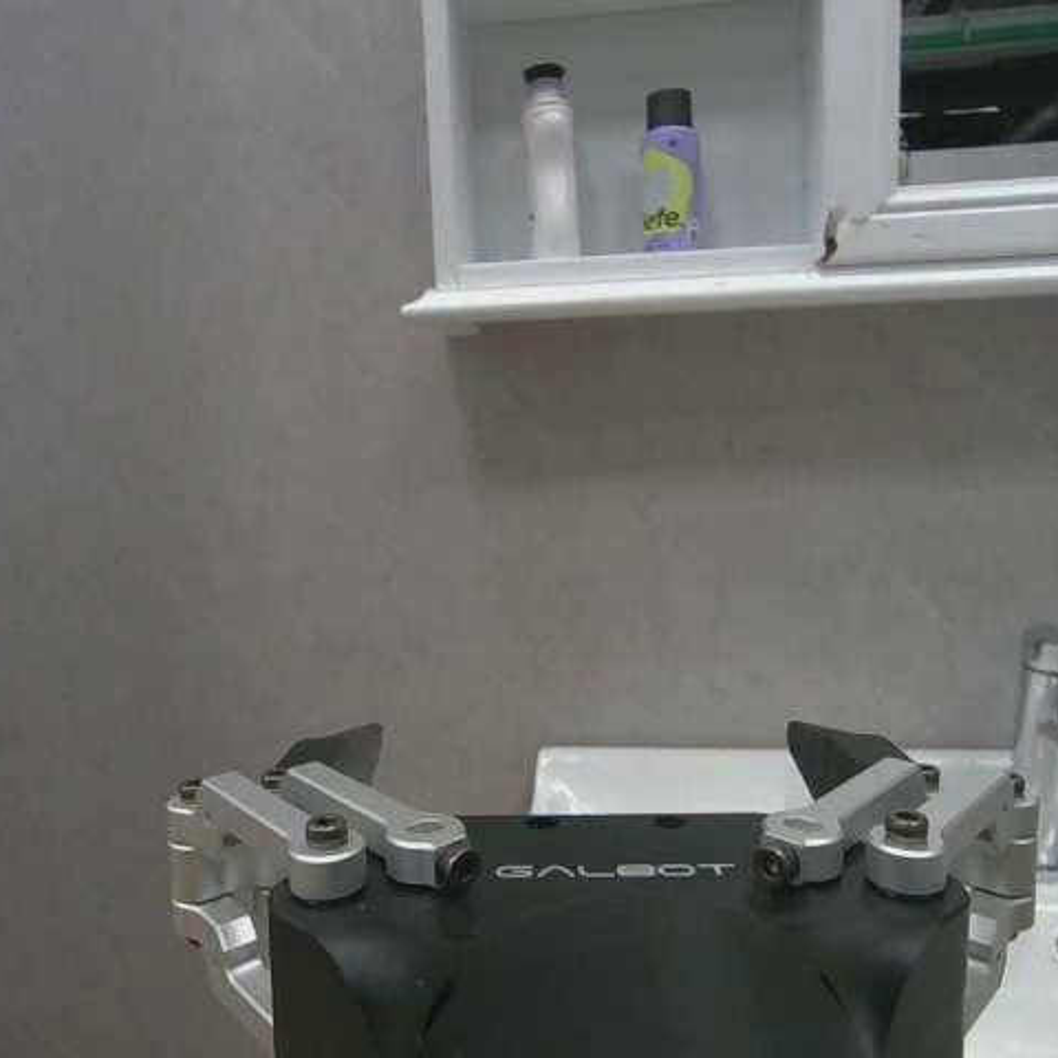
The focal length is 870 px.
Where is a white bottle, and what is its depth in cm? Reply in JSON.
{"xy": [552, 166], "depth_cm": 61.5}
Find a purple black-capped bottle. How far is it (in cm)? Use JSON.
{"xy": [671, 177], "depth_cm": 59.7}
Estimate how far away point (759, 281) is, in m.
0.57
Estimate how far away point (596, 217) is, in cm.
71.1
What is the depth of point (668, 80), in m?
0.69
